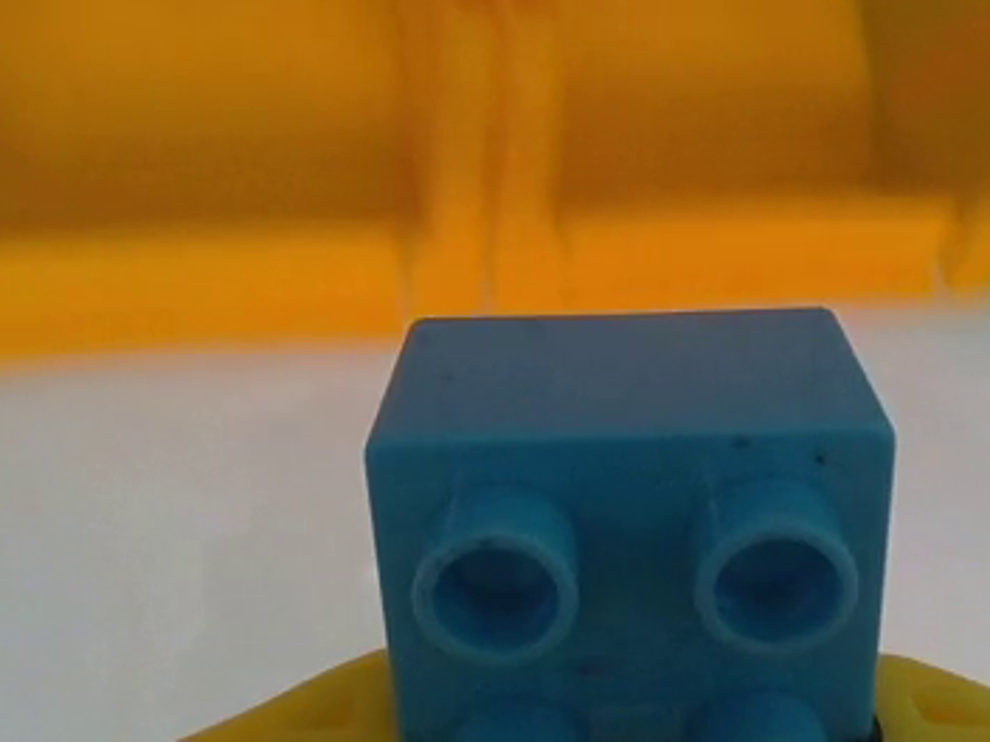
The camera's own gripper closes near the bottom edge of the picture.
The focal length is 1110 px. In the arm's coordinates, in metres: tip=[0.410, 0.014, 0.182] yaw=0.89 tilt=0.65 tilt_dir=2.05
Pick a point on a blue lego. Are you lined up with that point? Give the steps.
Blue lego: pixel (634, 566)
Spot straight below the gripper: (647, 718)
Gap right in the image ≈ -0.009 m
Gap up in the image ≈ 0.014 m
Image right, in the arm's axes = (cos(yaw), sin(yaw)) = (cos(0.89), sin(0.89)) = (0.629, 0.777)
Image up, in the arm's axes = (-sin(yaw), cos(yaw)) = (-0.777, 0.629)
Move = gap right × image right + gap up × image up = -0.009 × (0.629, 0.777) + 0.014 × (-0.777, 0.629) = (-0.017, 0.002) m
Goal = tip + move = (0.410, 0.014) + (-0.017, 0.002) = (0.393, 0.016) m
Length of the move = √((-0.017)² + 0.002²) = 0.017 m
Lined up (within 0.02 m)? 0.017 < 0.02, so yes
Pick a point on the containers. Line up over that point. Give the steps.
Containers: pixel (490, 251)
Spot straight below the gripper: (647, 718)
Gap right in the image ≈ 0.004 m
Gap up in the image ≈ 0.061 m
Image right, in the arm's axes = (cos(yaw), sin(yaw)) = (cos(0.89), sin(0.89)) = (0.629, 0.777)
Image up, in the arm's axes = (-sin(yaw), cos(yaw)) = (-0.777, 0.629)
Move = gap right × image right + gap up × image up = 0.004 × (0.629, 0.777) + 0.061 × (-0.777, 0.629) = (-0.045, 0.041) m
Goal = tip + move = (0.410, 0.014) + (-0.045, 0.041) = (0.365, 0.055) m
Length of the move = √((-0.045)² + 0.041²) = 0.061 m
Lined up already (within 0.02 m)? 0.061 ≥ 0.02, so no
